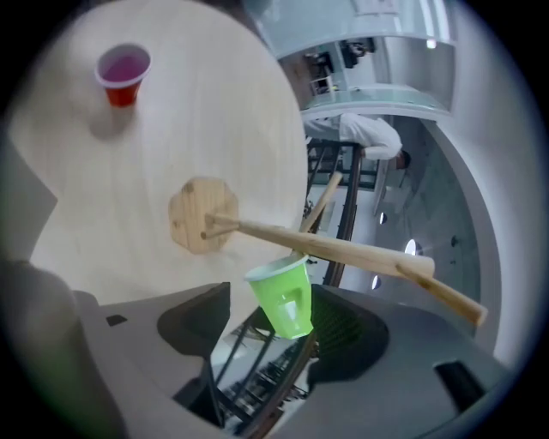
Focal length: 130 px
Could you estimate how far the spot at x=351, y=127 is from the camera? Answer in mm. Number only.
971
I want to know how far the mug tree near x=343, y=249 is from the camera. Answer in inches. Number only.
4.0
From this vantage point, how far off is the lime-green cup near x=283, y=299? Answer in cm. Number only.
9.8
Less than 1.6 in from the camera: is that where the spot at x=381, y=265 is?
No.
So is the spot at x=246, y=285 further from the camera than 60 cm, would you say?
No.
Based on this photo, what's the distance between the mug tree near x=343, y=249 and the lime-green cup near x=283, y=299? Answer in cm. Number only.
6.6
